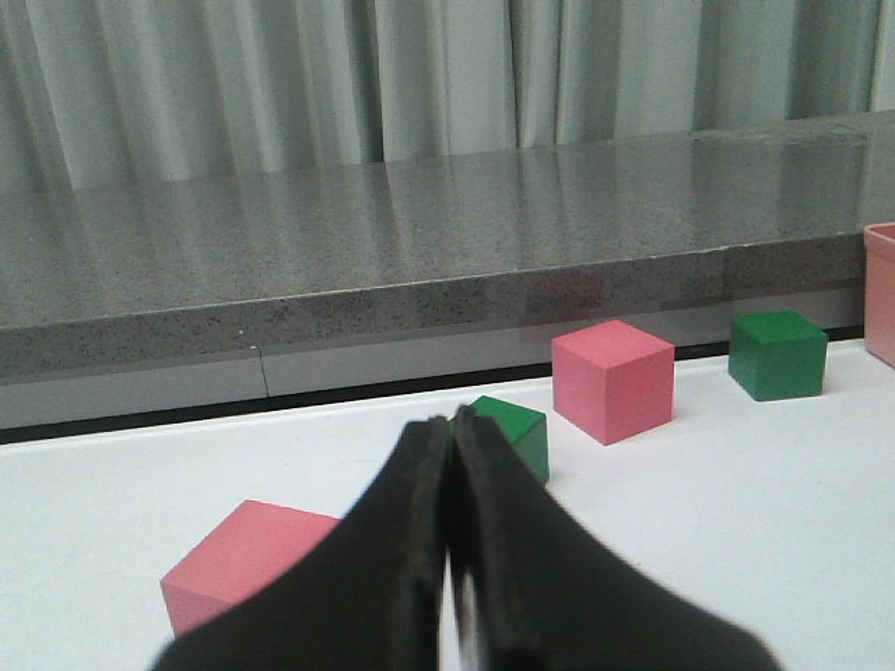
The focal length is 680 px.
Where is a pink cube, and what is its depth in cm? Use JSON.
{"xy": [613, 369], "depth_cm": 45.2}
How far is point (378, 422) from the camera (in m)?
0.525
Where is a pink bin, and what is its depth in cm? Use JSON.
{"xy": [874, 306], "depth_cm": 54.0}
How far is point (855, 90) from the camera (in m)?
1.176
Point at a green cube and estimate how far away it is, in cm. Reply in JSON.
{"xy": [778, 350], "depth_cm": 48.9}
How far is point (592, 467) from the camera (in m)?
0.451
